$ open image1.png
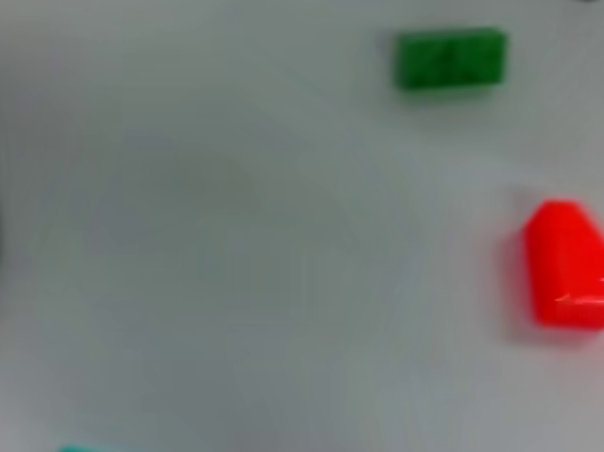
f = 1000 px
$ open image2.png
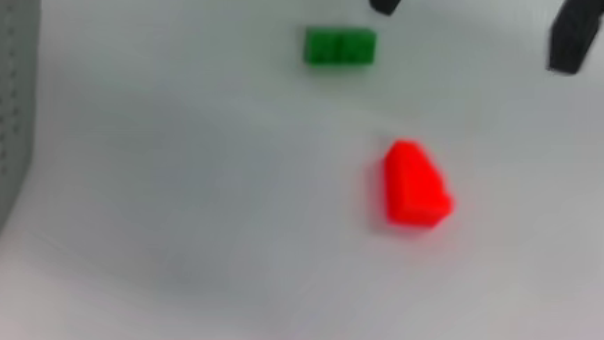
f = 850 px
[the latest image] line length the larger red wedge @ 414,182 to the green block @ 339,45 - 7.5 cm
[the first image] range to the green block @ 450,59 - 30.2 cm
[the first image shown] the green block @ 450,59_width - 1.8 cm
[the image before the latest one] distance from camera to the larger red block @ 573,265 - 26.5 cm
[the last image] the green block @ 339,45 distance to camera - 38.3 cm
